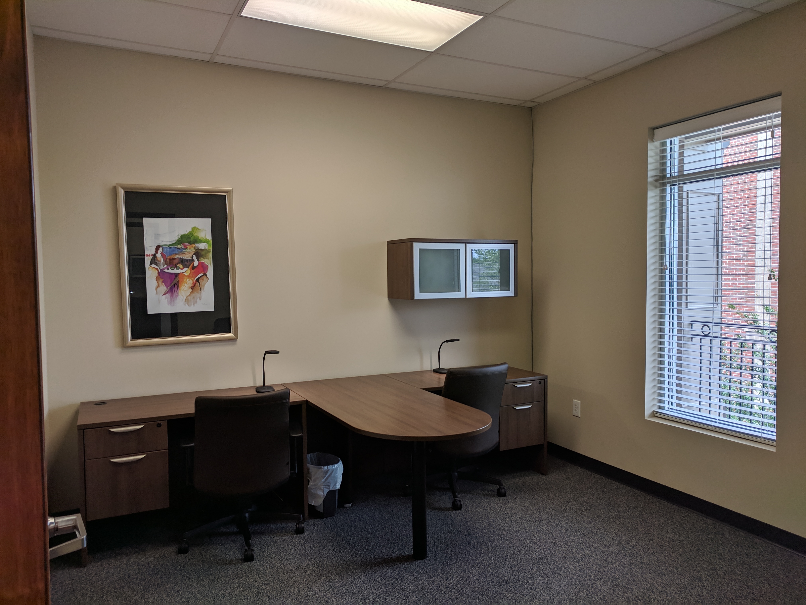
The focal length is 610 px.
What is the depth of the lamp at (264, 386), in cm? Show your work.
Opposite edges: (270, 350), (264, 392)
Real size ≈ 27.4 cm
Apparent size = √((270 − 264)² + (392 − 350)²) = 42 px
Distance = focal length × real size ÷ apparent size = 610 × 27.4 ÷ 42 = 398.0 cm
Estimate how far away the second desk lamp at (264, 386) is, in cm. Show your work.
Opposite edges: (270, 350), (264, 392)
Real size ≈ 27.3 cm
Apparent size = √((270 − 264)² + (392 − 350)²) = 42 px
Distance = focal length × real size ÷ apparent size = 610 × 27.3 ÷ 42 = 396.5 cm
